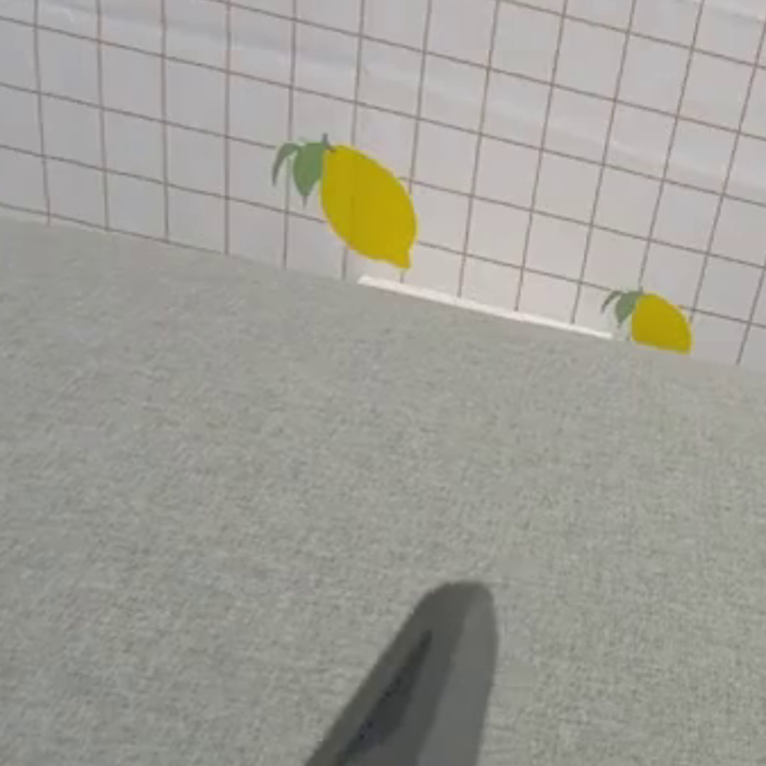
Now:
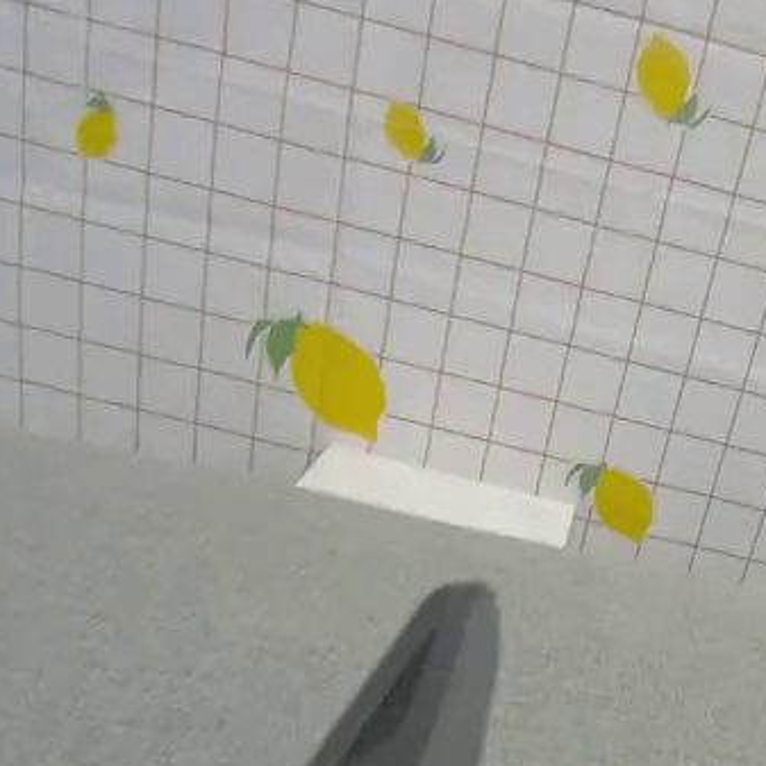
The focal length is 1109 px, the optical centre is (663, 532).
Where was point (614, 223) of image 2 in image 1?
[648, 30]
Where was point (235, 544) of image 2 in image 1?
[289, 322]
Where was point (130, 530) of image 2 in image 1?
[184, 309]
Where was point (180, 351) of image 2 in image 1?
[206, 179]
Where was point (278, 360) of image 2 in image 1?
[305, 186]
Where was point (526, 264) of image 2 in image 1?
[556, 77]
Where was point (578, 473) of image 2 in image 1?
[614, 301]
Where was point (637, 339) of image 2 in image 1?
[673, 156]
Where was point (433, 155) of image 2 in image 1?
out of view
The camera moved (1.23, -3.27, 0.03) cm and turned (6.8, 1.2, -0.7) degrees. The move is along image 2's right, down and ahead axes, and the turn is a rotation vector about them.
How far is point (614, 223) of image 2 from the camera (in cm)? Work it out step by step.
In image 1: (648, 30)
Lens distortion: small
Corrected for the turn = (648, 30) rotated by (-6.8, -1.2, 0.7) degrees = (631, 181)
Shift in y = 181 - 223 = -42 px
Pixels from centre = 181 - 532 = -351 px
Depth = (focal length × move down - pixels from centre × move ahead) / shift = (1109 × (-3.27) - (-351) × 0.03) / (-42) = (-3626.43 - (-10.53)) / (-42) = -3615.9 / (-42) = 86.1 cm
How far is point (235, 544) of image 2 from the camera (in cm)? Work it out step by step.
In image 1: (289, 322)
Lens distortion: small
Corrected for the turn = (289, 322) rotated by (-6.8, -1.2, 0.7) degrees = (271, 450)
Shift in y = 450 - 544 = -94 px
Pixels from centre = 450 - 532 = -82 px
Depth = (focal length × move down - pixels from centre × move ahead) / shift = (1109 × (-3.27) - (-82) × 0.03) / (-94) = (-3626.43 - (-2.46)) / (-94) = -3623.97 / (-94) = 38.6 cm
